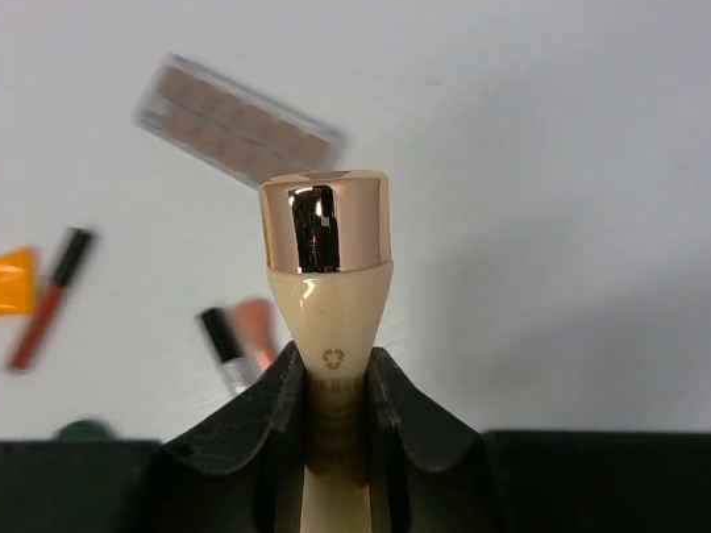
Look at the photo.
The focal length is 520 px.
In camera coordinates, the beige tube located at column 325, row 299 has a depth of 118 millimetres.
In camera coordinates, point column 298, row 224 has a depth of 116 millimetres.
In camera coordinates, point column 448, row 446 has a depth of 74 millimetres.
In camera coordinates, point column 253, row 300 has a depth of 301 millimetres.
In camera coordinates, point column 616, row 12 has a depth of 290 millimetres.
